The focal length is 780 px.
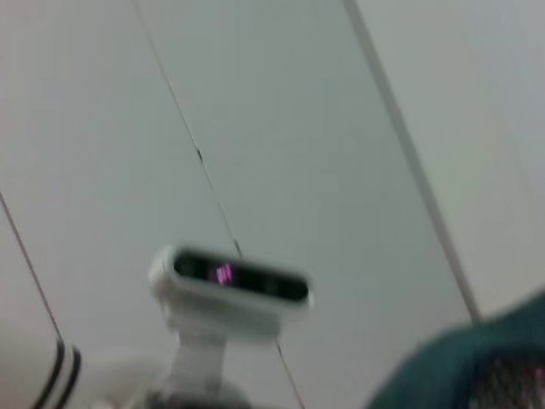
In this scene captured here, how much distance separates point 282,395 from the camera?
4.895ft

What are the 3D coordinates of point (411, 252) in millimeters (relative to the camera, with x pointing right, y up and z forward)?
(261, -90, 1465)

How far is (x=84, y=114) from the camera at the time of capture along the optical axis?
4.651 ft

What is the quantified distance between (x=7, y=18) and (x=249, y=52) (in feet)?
1.38

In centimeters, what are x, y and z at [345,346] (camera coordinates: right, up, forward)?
(13.9, -26.7, 148.8)

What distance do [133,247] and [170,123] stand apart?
23.5 cm

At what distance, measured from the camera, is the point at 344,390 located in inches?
59.01

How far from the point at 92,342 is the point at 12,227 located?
0.25 meters

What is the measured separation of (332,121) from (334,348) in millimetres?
428

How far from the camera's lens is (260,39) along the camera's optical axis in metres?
1.40

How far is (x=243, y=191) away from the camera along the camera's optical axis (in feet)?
4.74

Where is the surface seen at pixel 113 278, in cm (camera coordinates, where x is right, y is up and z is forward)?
(-28.9, -13.4, 145.1)

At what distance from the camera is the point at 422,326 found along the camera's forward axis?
1489mm

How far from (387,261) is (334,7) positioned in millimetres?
477

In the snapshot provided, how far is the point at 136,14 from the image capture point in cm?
139.3

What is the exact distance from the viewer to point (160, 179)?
4.718 ft

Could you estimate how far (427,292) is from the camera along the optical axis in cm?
147.9

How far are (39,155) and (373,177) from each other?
601 millimetres
